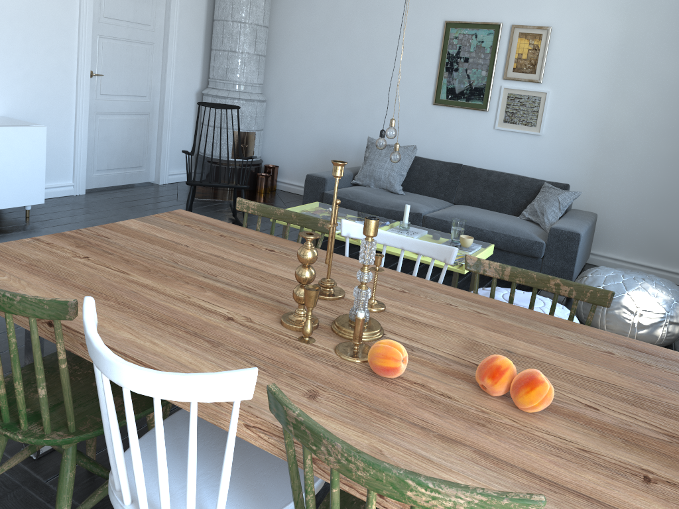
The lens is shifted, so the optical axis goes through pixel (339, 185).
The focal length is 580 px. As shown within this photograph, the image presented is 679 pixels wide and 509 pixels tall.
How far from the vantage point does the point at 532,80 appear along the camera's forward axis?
5.31 metres

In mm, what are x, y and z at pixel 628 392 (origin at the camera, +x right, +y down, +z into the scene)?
(681, 488, 1376)

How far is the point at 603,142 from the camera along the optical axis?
5091 millimetres

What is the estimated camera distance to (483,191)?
5.21 m

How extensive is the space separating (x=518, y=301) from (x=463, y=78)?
3.22 meters

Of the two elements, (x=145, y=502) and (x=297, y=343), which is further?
(x=297, y=343)

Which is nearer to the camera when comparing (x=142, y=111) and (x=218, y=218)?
(x=218, y=218)

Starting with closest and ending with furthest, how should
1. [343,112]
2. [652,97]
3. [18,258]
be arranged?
[18,258]
[652,97]
[343,112]

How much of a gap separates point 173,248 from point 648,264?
14.4 feet

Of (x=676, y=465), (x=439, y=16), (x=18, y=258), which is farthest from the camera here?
(x=439, y=16)

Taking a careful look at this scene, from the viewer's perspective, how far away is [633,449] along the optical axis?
45.0 inches

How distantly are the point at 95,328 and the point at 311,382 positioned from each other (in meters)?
0.45

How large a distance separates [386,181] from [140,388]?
174 inches

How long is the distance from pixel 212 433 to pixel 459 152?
4623mm

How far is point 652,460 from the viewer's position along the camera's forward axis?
1.11m

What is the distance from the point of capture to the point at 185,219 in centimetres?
240

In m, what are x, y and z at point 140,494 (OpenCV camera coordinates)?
(-0.39, 0.61, 1.15)

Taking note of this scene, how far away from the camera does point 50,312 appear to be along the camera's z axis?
125 cm

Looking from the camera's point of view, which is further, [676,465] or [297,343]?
[297,343]

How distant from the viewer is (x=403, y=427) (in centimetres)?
112

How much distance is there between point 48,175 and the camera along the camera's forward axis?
5203mm

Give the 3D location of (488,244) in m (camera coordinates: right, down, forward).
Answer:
(3.18, 1.28, 12.48)

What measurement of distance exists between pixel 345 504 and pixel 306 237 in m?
0.61
